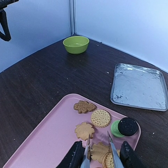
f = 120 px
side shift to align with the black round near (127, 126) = right by 6.2 centimetres
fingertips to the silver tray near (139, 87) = 30.8 centimetres
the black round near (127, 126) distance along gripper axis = 12.9 centimetres
